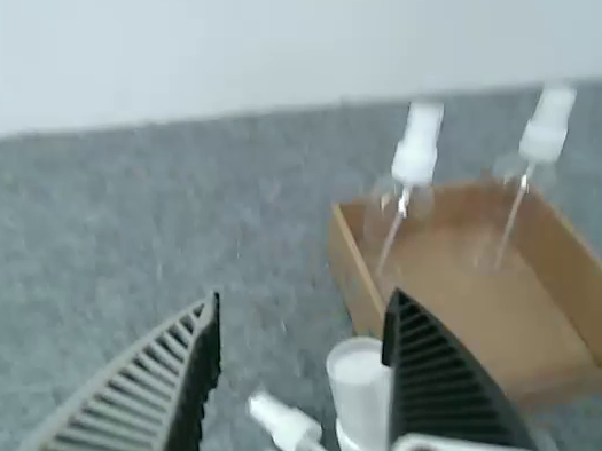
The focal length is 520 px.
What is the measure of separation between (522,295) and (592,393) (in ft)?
0.283

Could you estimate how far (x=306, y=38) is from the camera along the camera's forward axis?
485mm

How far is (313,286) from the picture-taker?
377 millimetres

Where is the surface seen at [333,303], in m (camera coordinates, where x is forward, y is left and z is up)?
(0.368, -0.022, -0.055)

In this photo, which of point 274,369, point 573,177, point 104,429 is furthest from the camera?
point 573,177

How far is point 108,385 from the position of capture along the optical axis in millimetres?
91

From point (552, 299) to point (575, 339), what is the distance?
33 mm

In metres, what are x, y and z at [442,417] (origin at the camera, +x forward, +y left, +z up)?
(0.080, -0.021, -0.029)

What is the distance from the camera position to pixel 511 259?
0.419m

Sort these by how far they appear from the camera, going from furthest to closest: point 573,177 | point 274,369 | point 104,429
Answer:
point 573,177 > point 274,369 > point 104,429

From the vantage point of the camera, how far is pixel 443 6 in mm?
491

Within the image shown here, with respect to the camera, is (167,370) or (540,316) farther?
(540,316)

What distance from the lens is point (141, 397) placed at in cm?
8.9

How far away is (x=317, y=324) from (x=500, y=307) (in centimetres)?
13.9

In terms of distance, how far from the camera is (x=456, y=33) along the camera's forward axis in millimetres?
518

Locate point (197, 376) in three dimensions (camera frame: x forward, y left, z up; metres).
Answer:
(0.103, 0.020, -0.030)

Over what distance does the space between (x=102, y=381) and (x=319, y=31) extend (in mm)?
446

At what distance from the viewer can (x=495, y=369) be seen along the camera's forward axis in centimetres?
35.9

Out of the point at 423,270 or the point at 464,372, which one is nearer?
the point at 464,372

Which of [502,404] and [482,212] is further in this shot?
[482,212]

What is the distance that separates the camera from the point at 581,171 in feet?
1.508

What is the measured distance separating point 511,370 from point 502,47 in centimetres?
33.9

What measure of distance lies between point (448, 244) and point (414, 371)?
0.346 meters
